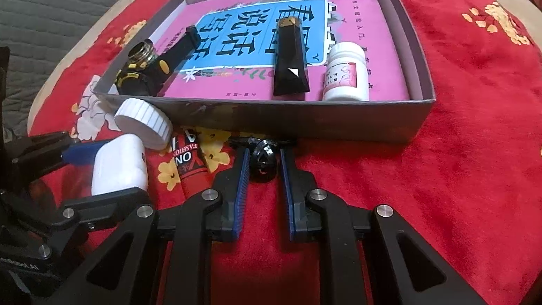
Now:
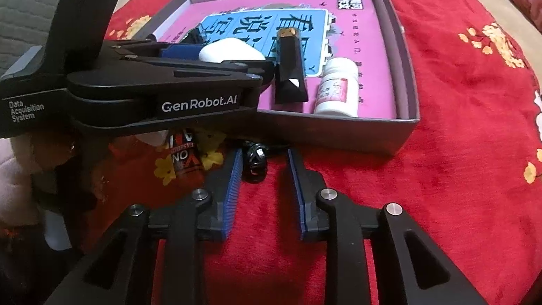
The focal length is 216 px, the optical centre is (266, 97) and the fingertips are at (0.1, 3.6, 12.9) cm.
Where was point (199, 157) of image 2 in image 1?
[204, 158]
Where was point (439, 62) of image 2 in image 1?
[445, 43]
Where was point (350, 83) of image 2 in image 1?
[359, 67]
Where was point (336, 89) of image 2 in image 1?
[345, 73]
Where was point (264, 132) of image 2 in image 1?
[269, 126]
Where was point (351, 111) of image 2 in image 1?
[363, 96]
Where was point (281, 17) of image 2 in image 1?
[280, 9]
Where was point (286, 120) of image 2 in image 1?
[293, 111]
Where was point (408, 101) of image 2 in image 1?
[421, 83]
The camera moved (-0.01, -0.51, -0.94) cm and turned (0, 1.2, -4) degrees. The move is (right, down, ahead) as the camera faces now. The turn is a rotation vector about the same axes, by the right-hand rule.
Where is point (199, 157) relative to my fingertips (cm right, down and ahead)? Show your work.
Match in image 1: (204, 158)
Lens distortion: small
Corrected for the turn = (204, 158) rotated by (0, -1.2, 4) degrees = (195, 154)
Shift in x = 195 - 199 = -4 px, too small to triangulate
Estimated depth: about 15.2 cm
Right of the camera: about -5.0 cm
Down from the camera: about 4.5 cm
From the fingertips = (right, down, depth) - fingertips = (-5.0, 4.5, 15.2) - (0.1, 3.6, 12.9) = (-5.1, 0.9, 2.3) cm
If I closed now, would that point be between the fingertips? no
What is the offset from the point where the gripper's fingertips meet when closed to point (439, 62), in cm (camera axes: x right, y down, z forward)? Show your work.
Match in image 1: (445, 43)
Lens distortion: too large to triangulate
Estimated depth: about 15.5 cm
Right of the camera: about 16.5 cm
Down from the camera: about -3.3 cm
From the fingertips = (right, down, depth) - fingertips = (16.5, -3.3, 15.5) - (0.1, 3.6, 12.9) = (16.4, -6.9, 2.6) cm
If I closed now, would that point be between the fingertips? no
